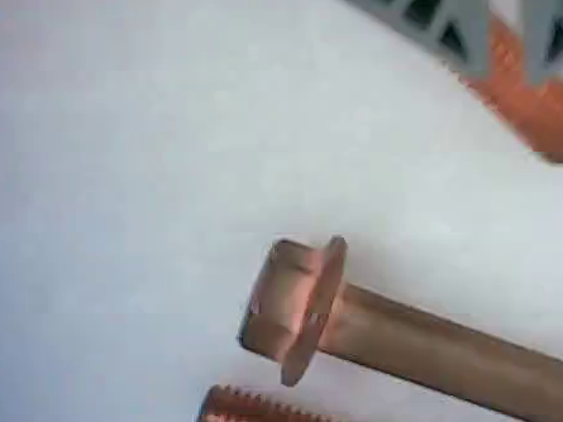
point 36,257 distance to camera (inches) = 6.9
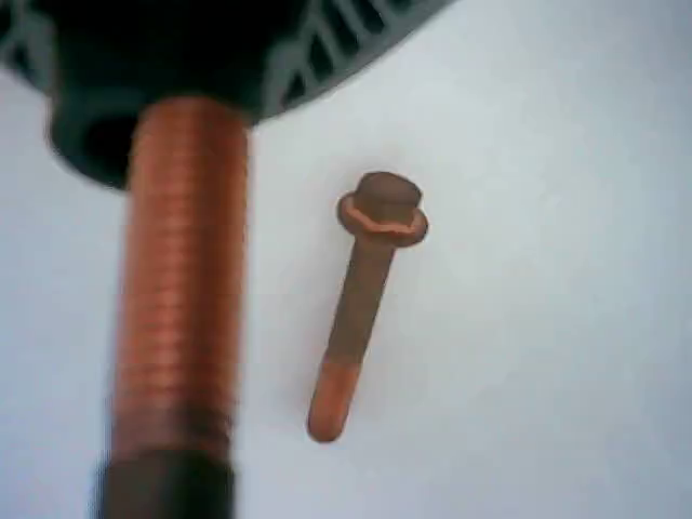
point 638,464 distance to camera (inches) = 8.3
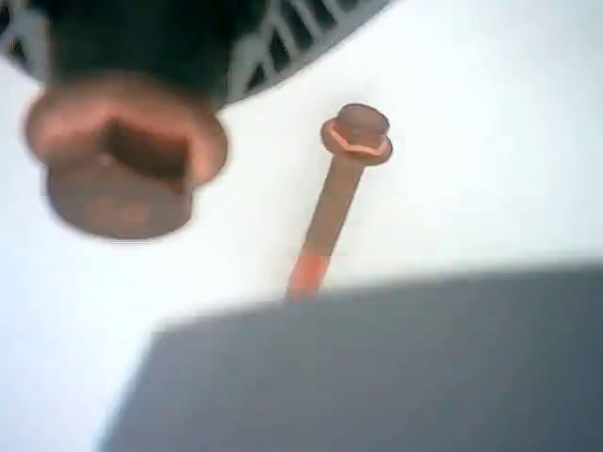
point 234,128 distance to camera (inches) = 14.6
